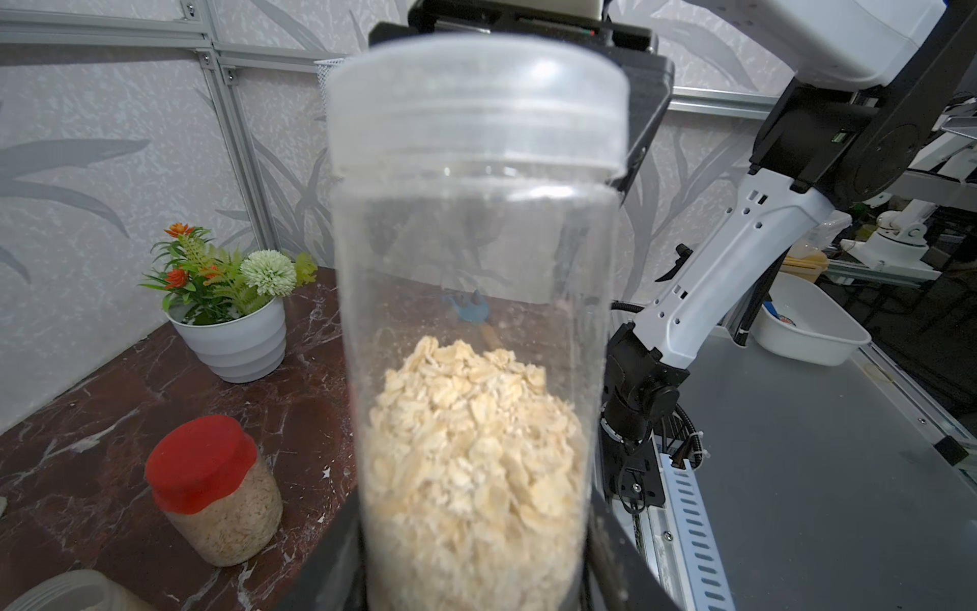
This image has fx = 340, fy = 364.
Which is the more faraway one, the jar at (x=208, y=476) or the white flower pot at (x=239, y=346)? Answer in a sentence.
The white flower pot is farther.
